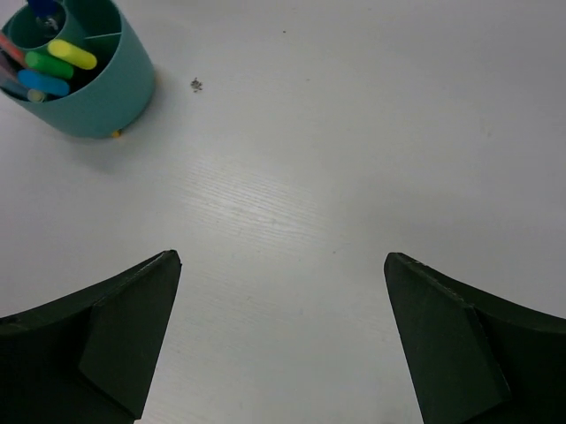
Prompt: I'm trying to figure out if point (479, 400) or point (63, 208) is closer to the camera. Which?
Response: Point (479, 400)

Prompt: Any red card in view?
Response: No

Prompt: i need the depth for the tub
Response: 0.360 m

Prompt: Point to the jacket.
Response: Not in this picture

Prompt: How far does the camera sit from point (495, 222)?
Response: 0.344 m

